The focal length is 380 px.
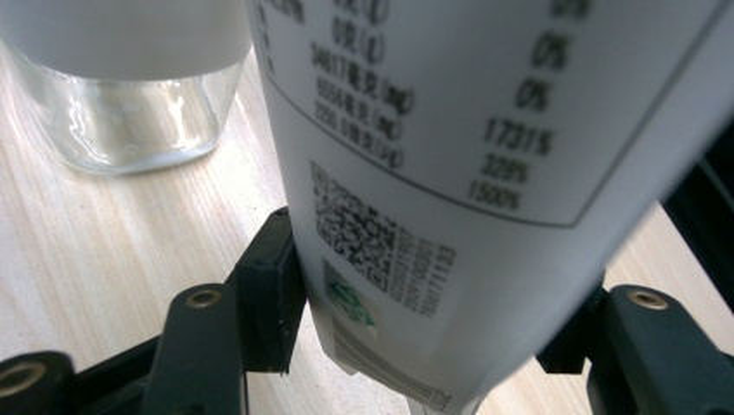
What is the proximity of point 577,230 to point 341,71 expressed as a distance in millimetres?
34

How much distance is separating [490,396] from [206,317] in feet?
0.646

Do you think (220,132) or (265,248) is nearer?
(265,248)

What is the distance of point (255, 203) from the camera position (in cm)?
19.0

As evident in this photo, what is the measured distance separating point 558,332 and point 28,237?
7.09 inches

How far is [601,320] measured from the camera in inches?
2.76

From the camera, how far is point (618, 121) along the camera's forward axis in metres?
0.036

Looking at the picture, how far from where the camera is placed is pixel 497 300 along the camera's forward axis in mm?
56

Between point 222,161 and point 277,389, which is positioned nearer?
point 277,389

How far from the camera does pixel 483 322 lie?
61 mm

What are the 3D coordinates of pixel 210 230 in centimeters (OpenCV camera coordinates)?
(-7.2, 1.1, 17.4)

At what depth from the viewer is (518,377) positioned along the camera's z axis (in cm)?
22.3

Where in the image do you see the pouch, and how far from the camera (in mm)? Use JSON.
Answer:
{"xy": [450, 173], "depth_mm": 44}

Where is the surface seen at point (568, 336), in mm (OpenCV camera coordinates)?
(41, 26, 76)

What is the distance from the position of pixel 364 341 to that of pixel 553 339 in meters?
0.039

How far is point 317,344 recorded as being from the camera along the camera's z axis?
177mm

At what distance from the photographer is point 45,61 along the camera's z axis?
4.02 inches

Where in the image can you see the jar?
[122,89]

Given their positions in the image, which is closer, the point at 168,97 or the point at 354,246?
the point at 354,246
